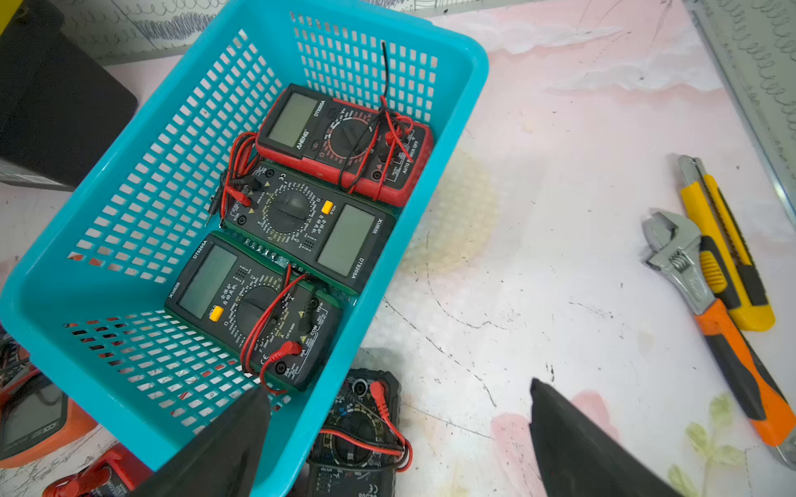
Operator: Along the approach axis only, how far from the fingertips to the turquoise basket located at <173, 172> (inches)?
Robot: 8.3 inches
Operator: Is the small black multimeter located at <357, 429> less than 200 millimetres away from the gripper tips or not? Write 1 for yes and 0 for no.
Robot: 1
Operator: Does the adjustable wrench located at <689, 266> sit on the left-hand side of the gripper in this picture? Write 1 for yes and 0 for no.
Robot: 0
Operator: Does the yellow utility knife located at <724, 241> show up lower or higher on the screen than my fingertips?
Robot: higher
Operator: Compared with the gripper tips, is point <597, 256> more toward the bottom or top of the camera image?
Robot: top
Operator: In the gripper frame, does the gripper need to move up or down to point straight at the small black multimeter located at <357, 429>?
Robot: down
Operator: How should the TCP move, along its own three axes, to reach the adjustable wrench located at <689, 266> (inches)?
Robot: 10.6 inches to the right; 1.7 inches down; 6.3 inches forward
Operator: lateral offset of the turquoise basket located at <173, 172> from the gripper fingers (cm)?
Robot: 22.1 centimetres to the left
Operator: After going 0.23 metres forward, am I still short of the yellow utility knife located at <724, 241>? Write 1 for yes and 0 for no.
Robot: 0
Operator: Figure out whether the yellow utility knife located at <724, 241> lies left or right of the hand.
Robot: right
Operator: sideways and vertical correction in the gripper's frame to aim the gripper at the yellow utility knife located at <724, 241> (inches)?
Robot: 11.7 inches to the right; 0.9 inches down
